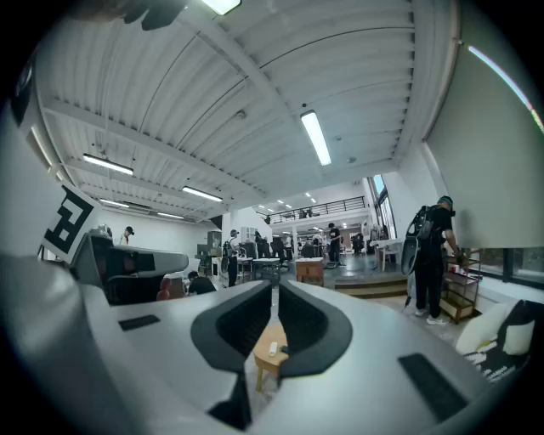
I want to know how far the spot at pixel 225,121 is from the camera. Tell me briefly.

Somewhere near 5.0 ft.

Work out how far the spot at pixel 373,168 is from the camera's viewpoint. Tell me briefly.

8.2 ft, roughly.

Find the distance between the spot at pixel 303,187 and the camera. Tell me briefly.

It's 11.2 ft away.

